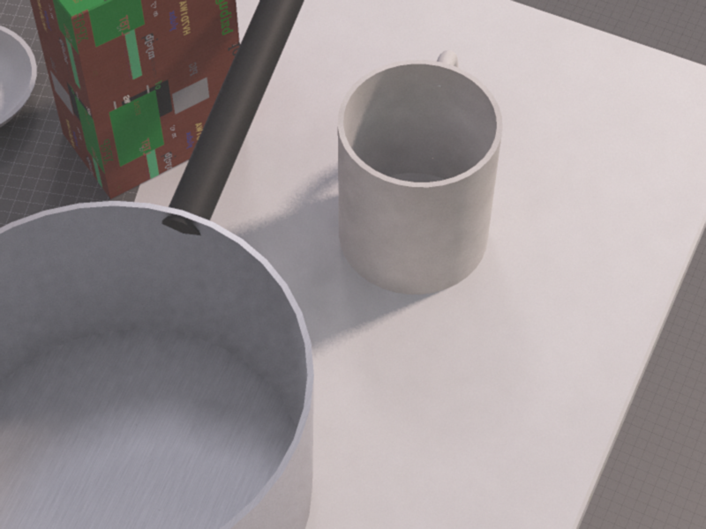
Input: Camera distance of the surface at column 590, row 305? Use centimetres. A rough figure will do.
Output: 85
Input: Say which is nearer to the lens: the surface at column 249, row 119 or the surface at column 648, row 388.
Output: surface at column 249, row 119
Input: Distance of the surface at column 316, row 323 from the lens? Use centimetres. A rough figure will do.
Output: 85
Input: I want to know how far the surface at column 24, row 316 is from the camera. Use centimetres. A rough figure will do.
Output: 80
